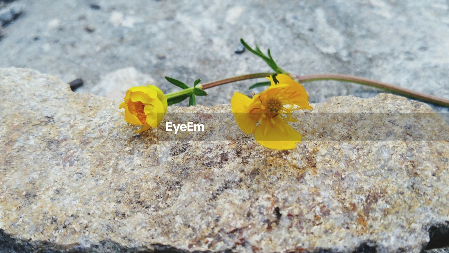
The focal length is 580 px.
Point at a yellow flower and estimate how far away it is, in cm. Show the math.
Location: (271, 112)
Edge pixels: (245, 132), (302, 87)
Apparent size = sqrt((302 - 245)^2 + (132 - 87)^2) = 73 px
True size ≈ 2.2 cm
Distance from the camera = focal length * true size / apparent size = 580 * 2.2 / 73 = 17.5 cm
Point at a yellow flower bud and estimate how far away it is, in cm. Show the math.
Location: (144, 106)
Edge pixels: (129, 123), (160, 90)
Apparent size = sqrt((160 - 129)^2 + (123 - 90)^2) = 45 px
True size ≈ 1.4 cm
Distance from the camera = focal length * true size / apparent size = 580 * 1.4 / 45 = 18.0 cm
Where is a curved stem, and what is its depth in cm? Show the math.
Location: (235, 79)
Edge pixels: (202, 85), (274, 73)
Apparent size = sqrt((274 - 202)^2 + (85 - 73)^2) = 73 px
True size ≈ 2.7 cm
Distance from the camera = focal length * true size / apparent size = 580 * 2.7 / 73 = 21.5 cm
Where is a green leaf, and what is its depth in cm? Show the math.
Location: (263, 57)
Edge pixels: (240, 38), (284, 72)
Apparent size = sqrt((284 - 240)^2 + (72 - 38)^2) = 56 px
True size ≈ 2.1 cm
Distance from the camera = focal length * true size / apparent size = 580 * 2.1 / 56 = 21.8 cm
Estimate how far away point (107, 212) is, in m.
0.17
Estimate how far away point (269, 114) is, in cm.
17.7
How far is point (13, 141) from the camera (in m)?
0.19
